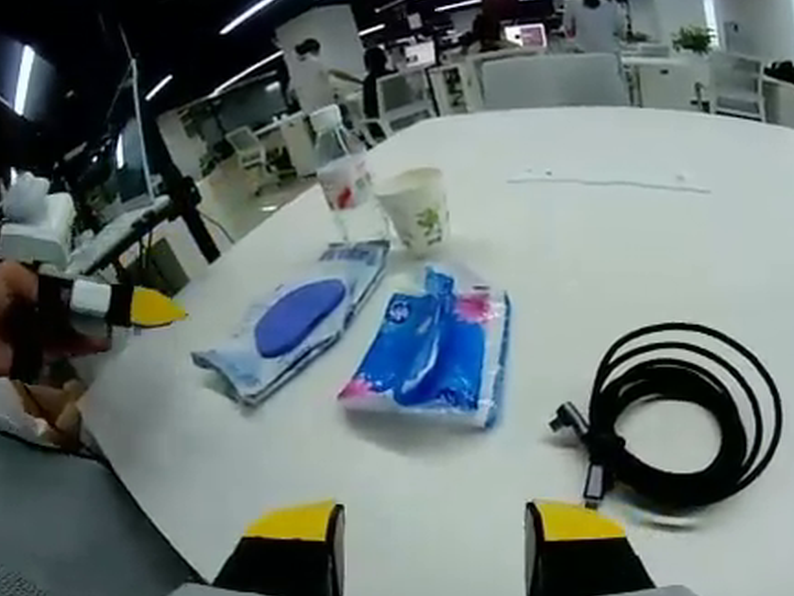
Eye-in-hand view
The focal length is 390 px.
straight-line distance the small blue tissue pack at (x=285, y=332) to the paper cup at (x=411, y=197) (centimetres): 17.5
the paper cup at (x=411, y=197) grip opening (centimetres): 5.7
